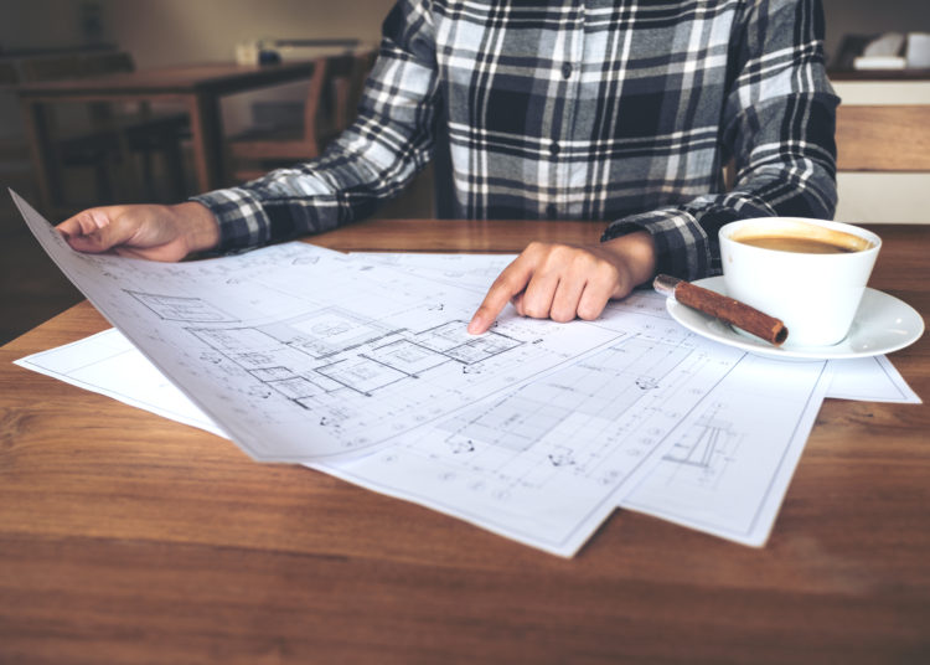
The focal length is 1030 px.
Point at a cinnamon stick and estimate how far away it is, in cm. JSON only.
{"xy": [723, 308], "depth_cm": 62.5}
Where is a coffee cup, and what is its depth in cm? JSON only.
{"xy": [800, 273], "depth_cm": 59.5}
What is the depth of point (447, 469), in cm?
50.5
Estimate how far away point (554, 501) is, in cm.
48.2
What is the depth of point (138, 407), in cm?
58.1
